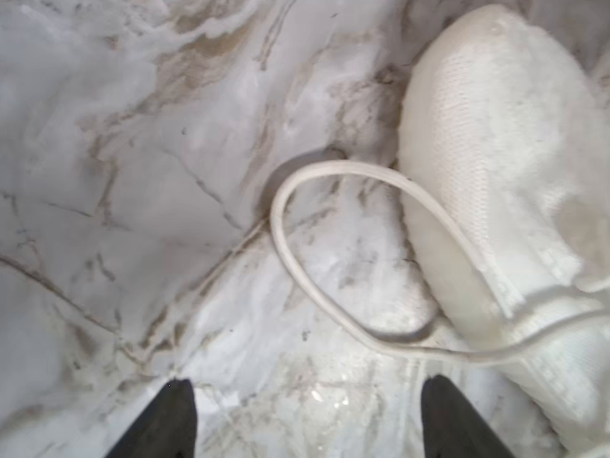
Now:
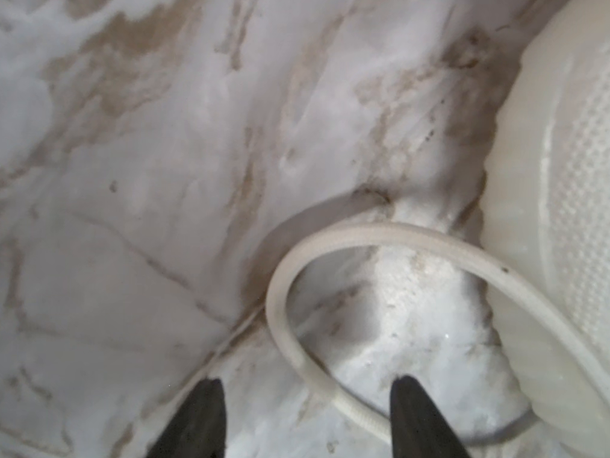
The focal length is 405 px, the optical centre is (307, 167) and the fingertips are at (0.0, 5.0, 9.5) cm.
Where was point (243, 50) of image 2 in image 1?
[268, 60]
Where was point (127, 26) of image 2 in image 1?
[207, 41]
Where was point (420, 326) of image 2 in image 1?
[364, 243]
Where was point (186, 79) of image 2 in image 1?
[235, 72]
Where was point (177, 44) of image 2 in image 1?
[232, 54]
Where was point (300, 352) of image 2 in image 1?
[289, 253]
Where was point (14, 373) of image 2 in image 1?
[92, 257]
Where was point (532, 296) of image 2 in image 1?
[423, 192]
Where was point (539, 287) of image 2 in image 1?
[427, 190]
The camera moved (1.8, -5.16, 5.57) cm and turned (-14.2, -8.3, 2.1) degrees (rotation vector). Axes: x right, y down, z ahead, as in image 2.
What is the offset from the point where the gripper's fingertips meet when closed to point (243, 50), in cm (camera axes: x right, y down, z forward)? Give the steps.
In image 1: (268, 60)
Lens distortion: small
Without the rotation = (268, 60) rotated by (14.2, 8.3, -2.1) degrees = (320, -56)
Parallax in y = -56 - 50 = -106 px
Pixels from centre = -56 - 167 = -223 px
Depth = (focal length × move down - pixels from centre × move ahead) / parallax = (405 × (-5.16) - (-223) × 5.57) / (-106) = (-2089.8 - (-1242.11)) / (-106) = -847.69 / (-106) = 8.0 cm
Right of the camera = (x - centre x) × depth / focal length = (243 - 307) × 8.0 / 405 = -1.3 cm
Down from the camera = (y - centre y) × depth / focal length = (50 - 167) × 8.0 / 405 = -2.3 cm
Offset = (right, down, depth) - fingertips = (-1.3, -2.3, 8.0) - (0.0, 5.0, 9.5) = (-1.3, -7.3, -1.5) cm
Between the fingers? no
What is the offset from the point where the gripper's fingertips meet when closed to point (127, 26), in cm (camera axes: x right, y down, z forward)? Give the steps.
In image 1: (207, 41)
Lens distortion: small
Without the rotation = (207, 41) rotated by (14.2, 8.3, -2.1) degrees = (253, -72)
Parallax in x = 253 - 127 = 126 px
Pixels from centre = 253 - 307 = -54 px
Depth = (focal length × move right - pixels from centre × move ahead) / parallax = (405 × 1.8 - (-54) × 5.57) / 126 = (729 - (-300.78)) / 126 = 1029.78 / 126 = 8.2 cm
Right of the camera = (x - centre x) × depth / focal length = (127 - 307) × 8.2 / 405 = -3.6 cm
Down from the camera = (y - centre y) × depth / focal length = (26 - 167) × 8.2 / 405 = -2.9 cm
Offset = (right, down, depth) - fingertips = (-3.6, -2.9, 8.2) - (0.0, 5.0, 9.5) = (-3.6, -7.9, -1.3) cm
Between the fingers? no
